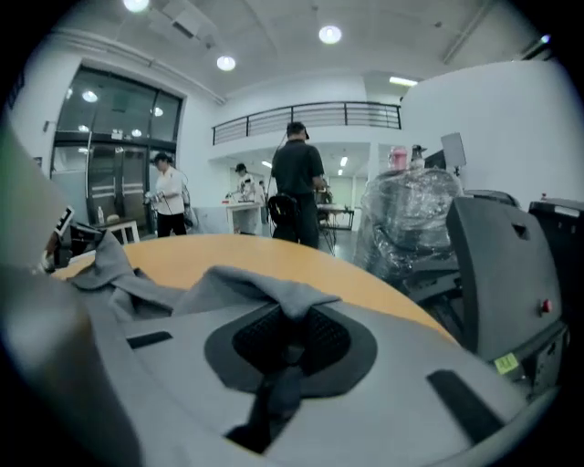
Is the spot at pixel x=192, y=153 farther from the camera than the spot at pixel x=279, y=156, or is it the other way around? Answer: That's the spot at pixel x=192, y=153.
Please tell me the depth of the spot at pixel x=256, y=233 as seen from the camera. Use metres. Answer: 3.01m from the camera.
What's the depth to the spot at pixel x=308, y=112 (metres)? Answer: Close to 3.24m.
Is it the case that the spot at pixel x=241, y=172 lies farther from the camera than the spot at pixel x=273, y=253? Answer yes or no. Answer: Yes.
